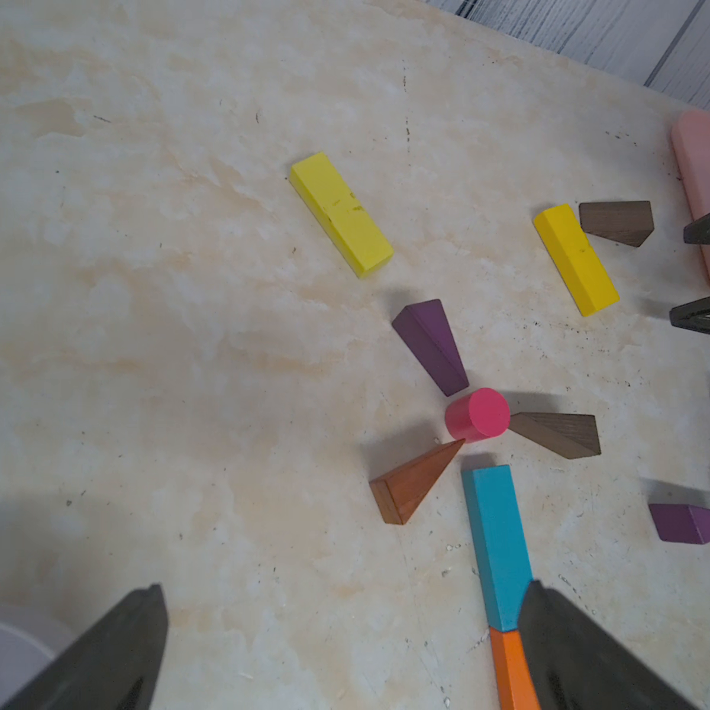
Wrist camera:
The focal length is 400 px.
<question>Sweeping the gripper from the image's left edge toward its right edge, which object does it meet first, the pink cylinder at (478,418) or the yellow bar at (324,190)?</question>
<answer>the yellow bar</answer>
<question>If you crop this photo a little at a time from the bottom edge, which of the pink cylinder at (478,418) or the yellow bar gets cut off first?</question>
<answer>the pink cylinder</answer>
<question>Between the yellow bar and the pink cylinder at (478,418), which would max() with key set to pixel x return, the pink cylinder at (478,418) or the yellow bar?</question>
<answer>the pink cylinder</answer>
